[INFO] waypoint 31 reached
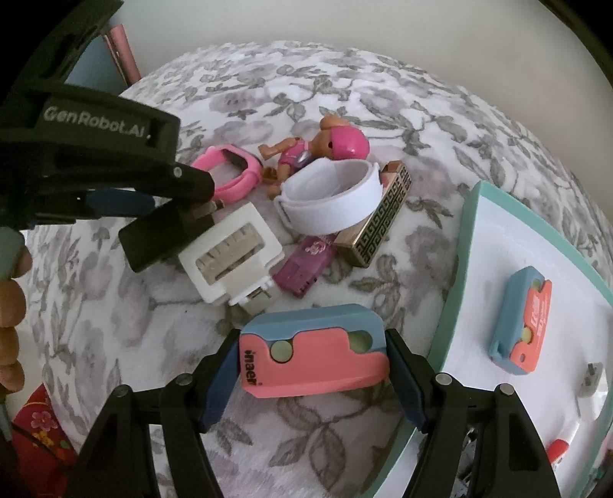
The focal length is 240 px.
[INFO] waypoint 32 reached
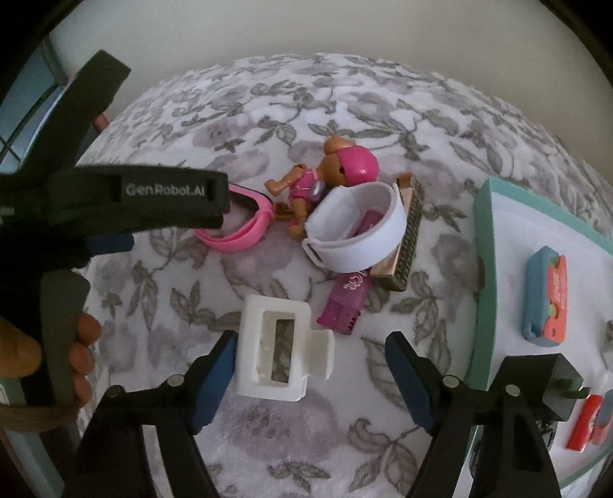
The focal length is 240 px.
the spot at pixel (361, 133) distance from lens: 19.3 cm
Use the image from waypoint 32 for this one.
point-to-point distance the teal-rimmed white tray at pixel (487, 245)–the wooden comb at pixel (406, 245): 5.7 cm
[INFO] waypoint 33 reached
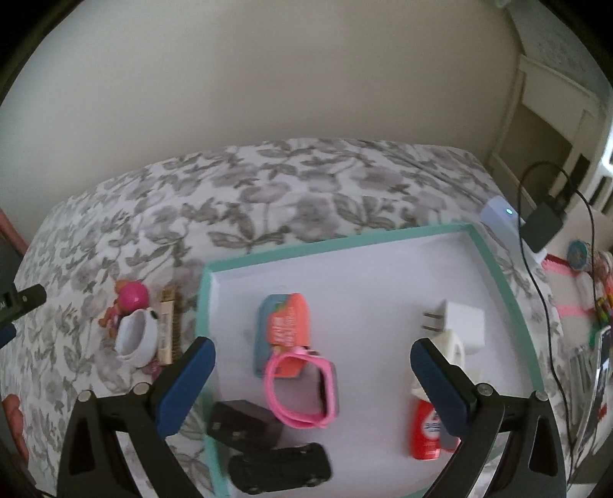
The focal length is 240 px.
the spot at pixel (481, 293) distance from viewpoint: 20.8 cm
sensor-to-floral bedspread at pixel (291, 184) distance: 31.1 cm
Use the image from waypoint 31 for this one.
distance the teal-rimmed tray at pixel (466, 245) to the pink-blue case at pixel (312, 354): 10.6 cm
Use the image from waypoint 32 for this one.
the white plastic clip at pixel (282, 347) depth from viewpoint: 13.4 cm
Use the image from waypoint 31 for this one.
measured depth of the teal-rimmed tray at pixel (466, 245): 11.7 cm
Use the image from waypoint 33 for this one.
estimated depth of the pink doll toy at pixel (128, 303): 19.1 cm
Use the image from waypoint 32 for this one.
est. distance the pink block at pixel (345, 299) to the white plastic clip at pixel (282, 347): 4.7 cm
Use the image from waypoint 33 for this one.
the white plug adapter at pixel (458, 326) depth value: 16.6 cm
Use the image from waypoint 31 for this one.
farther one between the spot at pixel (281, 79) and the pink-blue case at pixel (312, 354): the spot at pixel (281, 79)
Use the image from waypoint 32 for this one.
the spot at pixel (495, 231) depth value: 13.8 cm
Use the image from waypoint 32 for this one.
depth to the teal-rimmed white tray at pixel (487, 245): 11.9 cm
